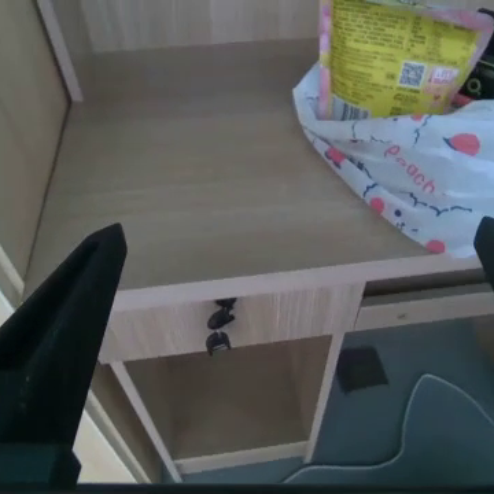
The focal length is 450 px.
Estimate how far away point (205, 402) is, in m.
0.887
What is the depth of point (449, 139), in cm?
37.1
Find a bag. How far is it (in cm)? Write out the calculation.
Pixel: (443, 170)
Edges: (425, 246), (447, 114)
Apparent size = √((447 - 425)² + (246 - 114)²) = 134 px
True size ≈ 11.5 cm
Distance from the camera = focal length × true size / apparent size = 450 × 11.5 / 134 = 38.6 cm
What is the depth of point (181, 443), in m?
0.842
